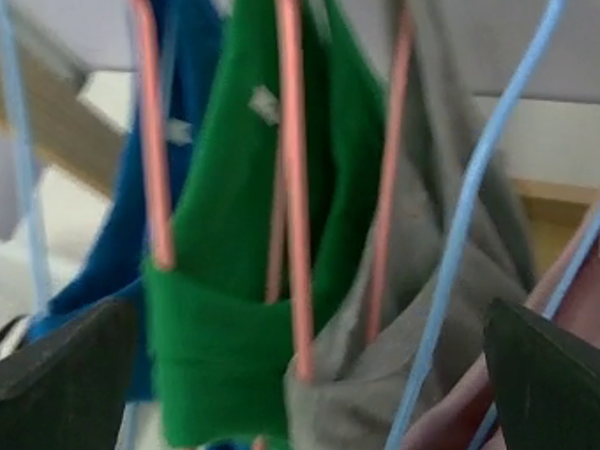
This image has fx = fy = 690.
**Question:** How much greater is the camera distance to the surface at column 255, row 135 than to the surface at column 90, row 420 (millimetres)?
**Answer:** 165 millimetres

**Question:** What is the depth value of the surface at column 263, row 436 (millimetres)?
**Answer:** 222 millimetres

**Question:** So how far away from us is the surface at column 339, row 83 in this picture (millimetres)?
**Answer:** 350 millimetres

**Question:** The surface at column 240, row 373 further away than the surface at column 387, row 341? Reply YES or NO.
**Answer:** NO

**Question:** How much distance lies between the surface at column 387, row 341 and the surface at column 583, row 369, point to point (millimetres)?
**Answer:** 163 millimetres

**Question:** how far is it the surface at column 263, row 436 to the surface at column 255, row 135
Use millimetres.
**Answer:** 124 millimetres

